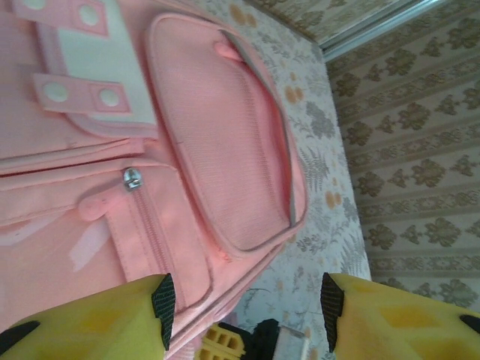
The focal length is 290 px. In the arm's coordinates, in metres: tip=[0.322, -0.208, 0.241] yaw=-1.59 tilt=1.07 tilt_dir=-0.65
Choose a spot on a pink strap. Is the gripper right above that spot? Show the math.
Pink strap: pixel (80, 15)
Where the gripper would land: (105, 286)
Gap right in the image: about -0.042 m
Gap up in the image: about 0.170 m
Image right, in the arm's axes = (cos(yaw), sin(yaw)) = (cos(-1.59), sin(-1.59)) = (-0.019, -1.000)
Image up, in the arm's axes = (-sin(yaw), cos(yaw)) = (1.000, -0.019)
Move = gap right * image right + gap up * image up = -0.042 * (-0.019, -1.000) + 0.170 * (1.000, -0.019) = (0.171, 0.039) m
Goal = tip + move = (0.322, -0.208) + (0.171, 0.039) = (0.493, -0.169) m
Length of the move = sqrt(0.171^2 + 0.039^2) = 0.175 m
Lined up (within 0.02 m)? 0.175 >= 0.02, so no
